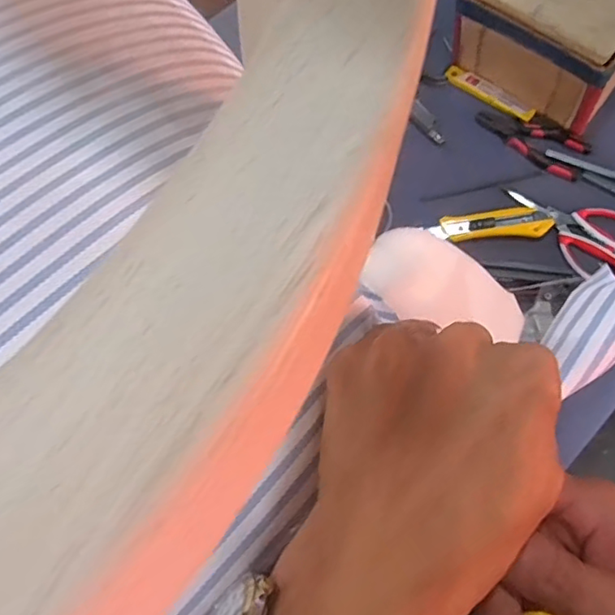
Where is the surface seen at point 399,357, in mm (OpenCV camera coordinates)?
(30, 16, 185)

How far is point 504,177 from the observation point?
756 millimetres

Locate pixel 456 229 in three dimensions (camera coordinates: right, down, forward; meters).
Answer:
(0.189, -0.098, 0.726)

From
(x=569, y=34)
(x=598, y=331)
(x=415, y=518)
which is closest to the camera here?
(x=415, y=518)

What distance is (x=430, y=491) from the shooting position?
17.0 centimetres

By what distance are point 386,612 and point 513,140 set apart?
0.719 meters

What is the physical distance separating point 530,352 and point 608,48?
0.639m

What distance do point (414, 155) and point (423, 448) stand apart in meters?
0.672

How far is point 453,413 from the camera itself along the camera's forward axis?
0.173 metres

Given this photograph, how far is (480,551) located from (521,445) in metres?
0.033

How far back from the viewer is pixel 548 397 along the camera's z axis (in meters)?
0.176

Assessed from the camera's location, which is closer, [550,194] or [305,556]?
[305,556]

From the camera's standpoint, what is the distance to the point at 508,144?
0.763 meters

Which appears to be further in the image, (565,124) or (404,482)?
(565,124)

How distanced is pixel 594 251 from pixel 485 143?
20.5 centimetres

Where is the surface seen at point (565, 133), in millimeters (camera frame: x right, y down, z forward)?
(345, -233, 748)

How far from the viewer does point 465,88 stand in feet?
2.647

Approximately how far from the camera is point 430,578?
0.542 feet

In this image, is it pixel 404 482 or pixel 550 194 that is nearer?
pixel 404 482

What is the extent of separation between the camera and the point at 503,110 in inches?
31.04

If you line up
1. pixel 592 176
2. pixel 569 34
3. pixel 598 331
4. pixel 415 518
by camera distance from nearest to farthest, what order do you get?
pixel 415 518 → pixel 598 331 → pixel 569 34 → pixel 592 176

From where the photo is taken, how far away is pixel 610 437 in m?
1.311
